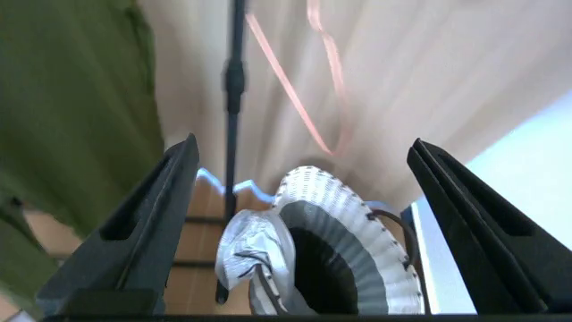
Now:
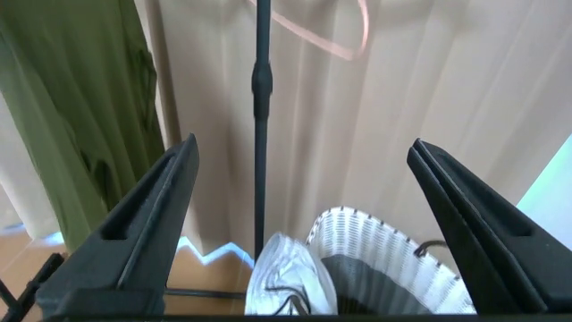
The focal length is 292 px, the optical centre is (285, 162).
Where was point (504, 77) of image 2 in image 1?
[493, 64]
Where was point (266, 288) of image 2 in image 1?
[235, 253]
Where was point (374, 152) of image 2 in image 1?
[348, 112]
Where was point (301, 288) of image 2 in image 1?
[265, 255]
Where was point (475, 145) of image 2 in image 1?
[446, 117]
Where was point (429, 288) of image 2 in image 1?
[373, 241]
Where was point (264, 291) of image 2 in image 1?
[233, 255]
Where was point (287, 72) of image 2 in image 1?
[267, 28]
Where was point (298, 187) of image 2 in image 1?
[269, 133]
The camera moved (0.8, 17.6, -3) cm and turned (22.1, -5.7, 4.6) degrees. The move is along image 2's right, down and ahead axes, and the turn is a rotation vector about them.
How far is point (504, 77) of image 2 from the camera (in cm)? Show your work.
Match in image 1: (493, 64)
Lens distortion: small
Corrected for the turn = (493, 64) rotated by (-22.1, 5.7, -4.6) degrees = (520, 160)
Shift in y = 160 - 77 = 83 px
Pixels from centre = 160 - 162 = -2 px
Depth = (focal length · move down - pixels from centre · move ahead) / shift = (292 · 17.6 - (-2) · (-3)) / 83 = (5139.2 - 6) / 83 = 5133.2 / 83 = 61.8 cm
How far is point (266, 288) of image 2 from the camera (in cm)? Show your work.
Match in image 1: (235, 253)
Lens distortion: small
Corrected for the turn = (235, 253) rotated by (-22.1, 5.7, -4.6) degrees = (271, 403)
Shift in y = 403 - 288 = 115 px
Pixels from centre = 403 - 162 = 241 px
Depth = (focal length · move down - pixels from centre · move ahead) / shift = (292 · 17.6 - 241 · (-3)) / 115 = (5139.2 - (-723)) / 115 = 5862.2 / 115 = 51.0 cm
